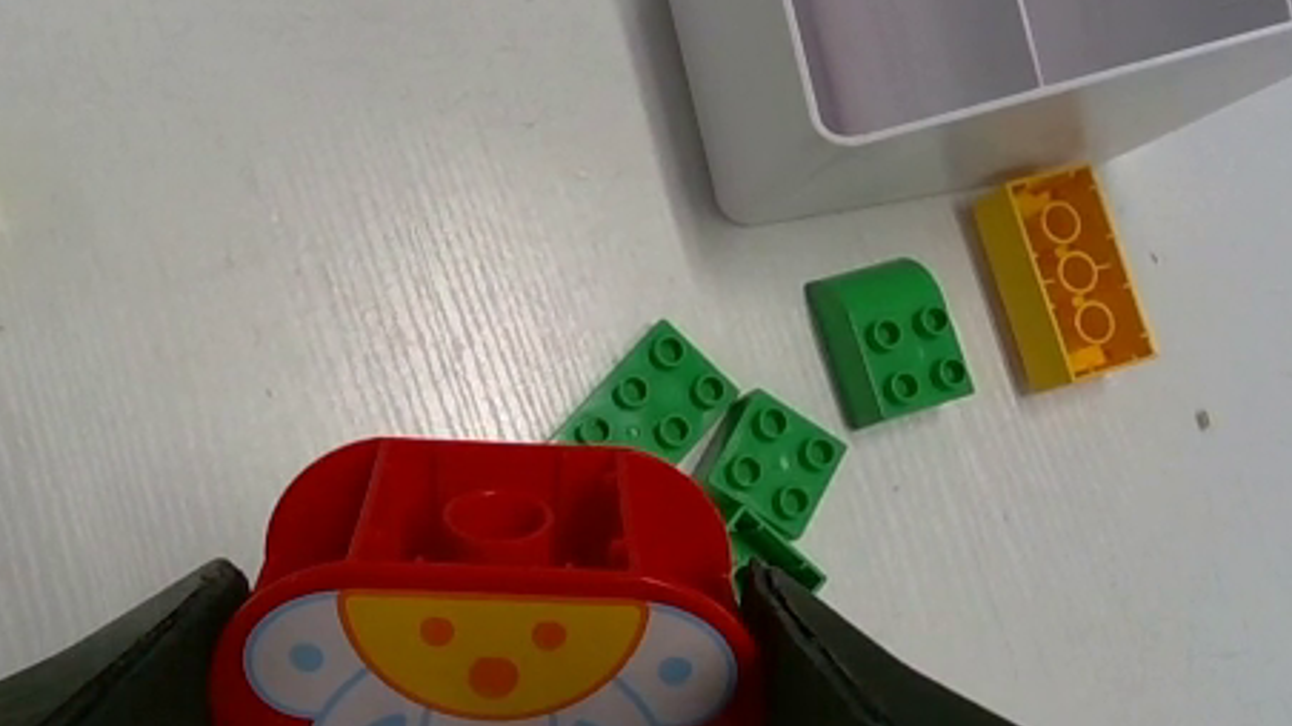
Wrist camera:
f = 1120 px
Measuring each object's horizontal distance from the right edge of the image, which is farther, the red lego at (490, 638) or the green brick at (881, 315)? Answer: the red lego
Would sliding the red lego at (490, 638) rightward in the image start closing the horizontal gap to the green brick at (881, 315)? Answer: yes
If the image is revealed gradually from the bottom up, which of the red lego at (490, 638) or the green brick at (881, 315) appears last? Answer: the green brick
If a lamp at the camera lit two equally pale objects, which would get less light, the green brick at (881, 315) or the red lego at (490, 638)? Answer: the green brick
